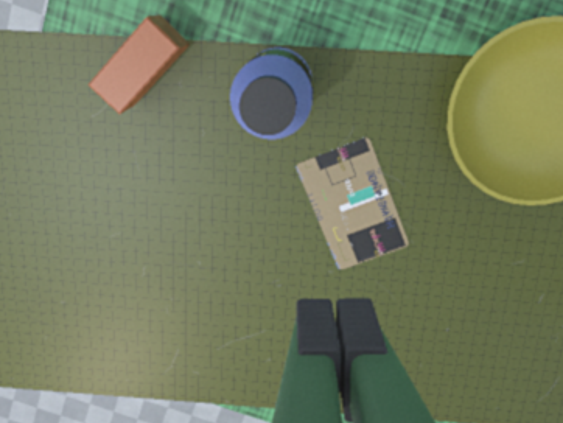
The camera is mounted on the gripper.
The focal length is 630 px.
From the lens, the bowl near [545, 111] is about forty-one centimetres away.
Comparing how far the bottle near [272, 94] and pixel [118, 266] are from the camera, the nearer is the bottle near [272, 94].
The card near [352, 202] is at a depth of forty-four centimetres.
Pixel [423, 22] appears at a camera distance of forty-one centimetres.
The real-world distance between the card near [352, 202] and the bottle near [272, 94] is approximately fourteen centimetres.
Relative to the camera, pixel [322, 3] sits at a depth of forty centimetres.
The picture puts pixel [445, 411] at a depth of fifty centimetres.
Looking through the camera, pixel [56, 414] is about one hundred twenty-five centimetres away.
